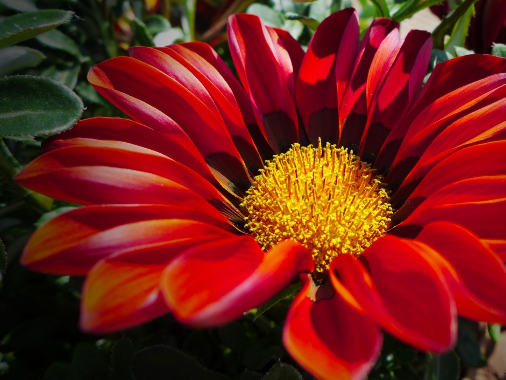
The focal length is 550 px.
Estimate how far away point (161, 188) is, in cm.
8.2
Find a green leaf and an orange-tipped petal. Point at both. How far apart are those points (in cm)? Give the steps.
Green leaf: pixel (169, 366), depth ≈ 9.0 cm
Orange-tipped petal: pixel (113, 235), depth ≈ 7.0 cm
Offset across the image ≈ 2.4 cm
Depth offset = 9.0 - 7.0 = 2.0 cm
Distance = √(offset across the image² + depth offset²) = √(2.4² + 2.0²) = 3.1 cm
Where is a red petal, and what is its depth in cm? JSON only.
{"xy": [112, 168], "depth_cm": 7.7}
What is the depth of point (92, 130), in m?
0.086
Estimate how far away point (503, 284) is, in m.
0.066
